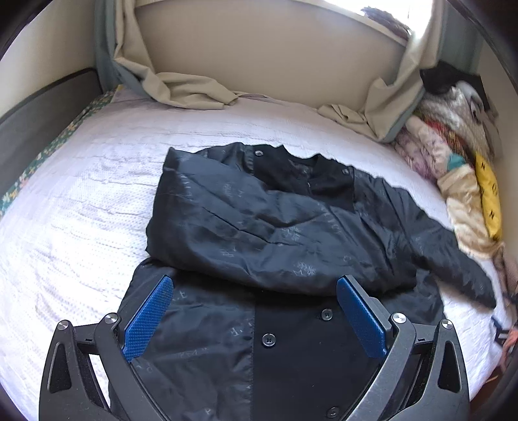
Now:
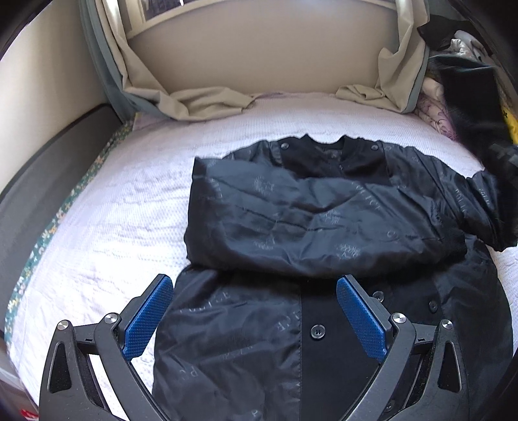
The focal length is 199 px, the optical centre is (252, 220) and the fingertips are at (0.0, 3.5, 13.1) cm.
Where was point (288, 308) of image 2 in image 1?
[242, 315]
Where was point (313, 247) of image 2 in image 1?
[272, 261]
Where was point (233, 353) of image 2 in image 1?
[188, 352]
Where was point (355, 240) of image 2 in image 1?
[312, 260]
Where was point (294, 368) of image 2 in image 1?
[245, 372]
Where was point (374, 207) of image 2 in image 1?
[335, 231]
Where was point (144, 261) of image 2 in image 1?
[101, 246]
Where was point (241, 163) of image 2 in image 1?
[214, 163]
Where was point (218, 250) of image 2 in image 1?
[180, 249]
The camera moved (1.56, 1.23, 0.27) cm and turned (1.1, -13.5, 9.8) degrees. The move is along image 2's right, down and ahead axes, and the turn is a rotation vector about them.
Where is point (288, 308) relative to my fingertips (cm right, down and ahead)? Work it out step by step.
Same point in image 1: (242, 315)
Lens distortion: too large to triangulate
Depth by eye ~ 18.4 cm
Right of the camera ~ 3.6 cm
Down from the camera ~ 8.9 cm
Offset = (right, down, depth) - fingertips = (3.6, 8.9, 18.4) - (0.0, 3.5, 13.1) = (3.6, 5.4, 5.3) cm
Is that point where the fingertips would close? no
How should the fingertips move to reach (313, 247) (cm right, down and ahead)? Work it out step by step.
Same point in image 1: (272, 261)
Lens distortion: too large to triangulate
Depth by eye ~ 21.2 cm
Right of the camera ~ 6.8 cm
Down from the camera ~ 3.0 cm
Offset = (right, down, depth) - fingertips = (6.8, 3.0, 21.2) - (0.0, 3.5, 13.1) = (6.8, -0.5, 8.1) cm
Is that point where the fingertips would close? no
